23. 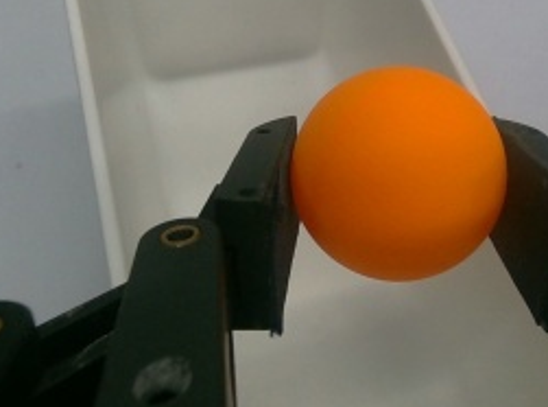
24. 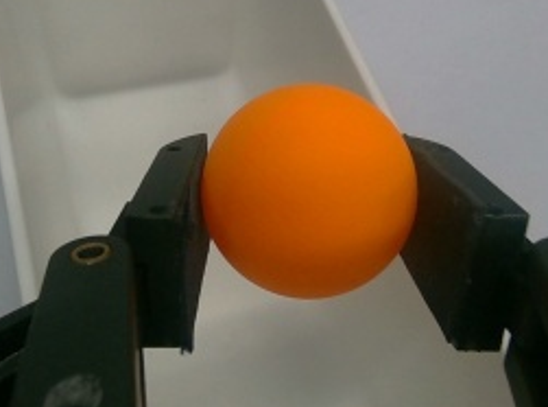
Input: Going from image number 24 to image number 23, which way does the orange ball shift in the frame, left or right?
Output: Right.
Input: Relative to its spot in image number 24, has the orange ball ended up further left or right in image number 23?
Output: Right.
